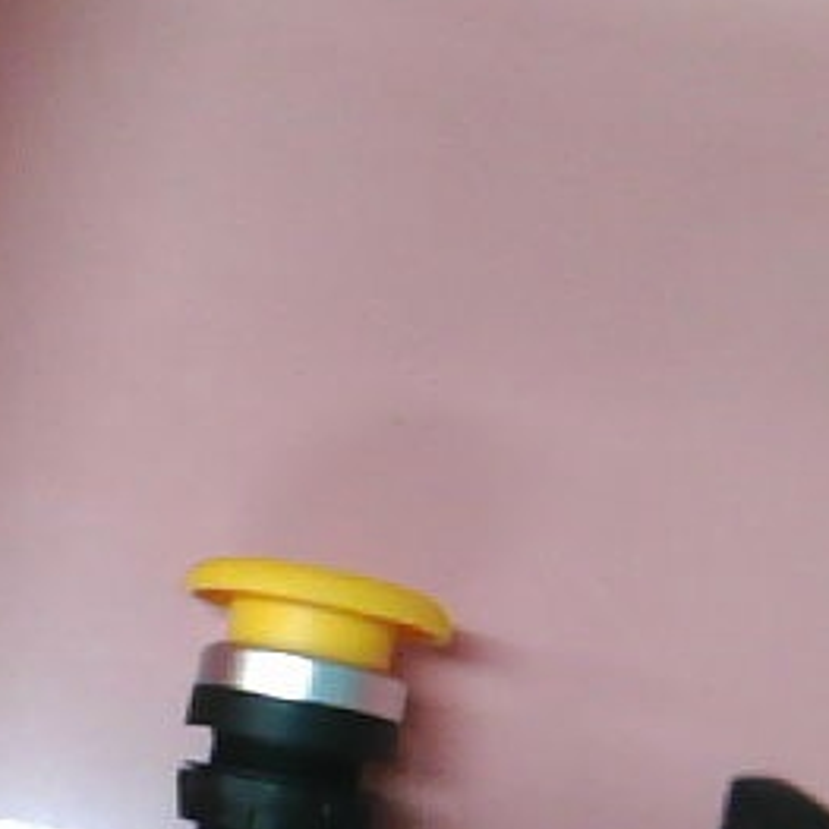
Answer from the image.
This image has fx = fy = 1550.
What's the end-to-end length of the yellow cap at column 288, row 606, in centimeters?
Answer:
About 3.7 cm.
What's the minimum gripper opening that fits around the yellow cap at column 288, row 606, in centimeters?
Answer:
About 1.2 cm.
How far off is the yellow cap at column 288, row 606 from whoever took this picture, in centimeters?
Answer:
About 21.3 cm.
